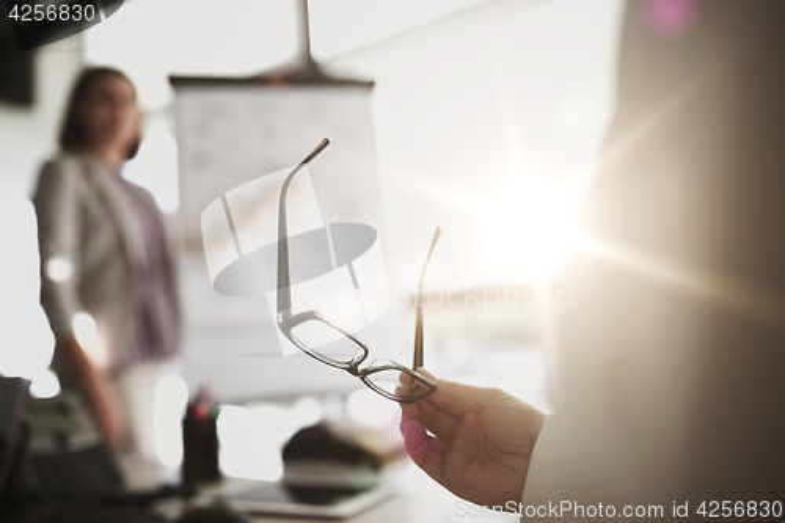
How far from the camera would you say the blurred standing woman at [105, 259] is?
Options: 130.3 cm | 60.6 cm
130.3 cm
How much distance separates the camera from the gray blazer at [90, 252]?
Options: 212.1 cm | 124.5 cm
124.5 cm
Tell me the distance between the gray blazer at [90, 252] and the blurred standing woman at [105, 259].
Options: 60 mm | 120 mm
60 mm
